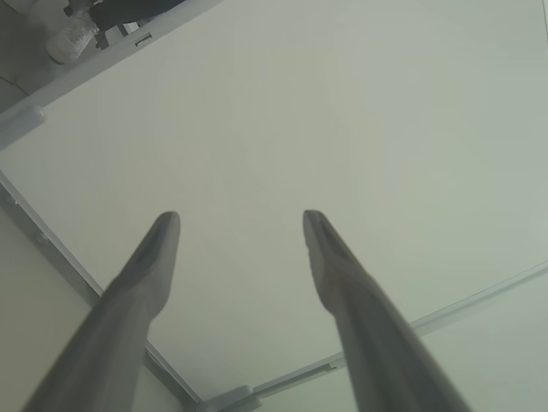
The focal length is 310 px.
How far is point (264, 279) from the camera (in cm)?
76.5
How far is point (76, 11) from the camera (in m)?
1.25
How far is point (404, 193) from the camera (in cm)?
68.3
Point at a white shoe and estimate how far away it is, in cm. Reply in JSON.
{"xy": [67, 45], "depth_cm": 118.5}
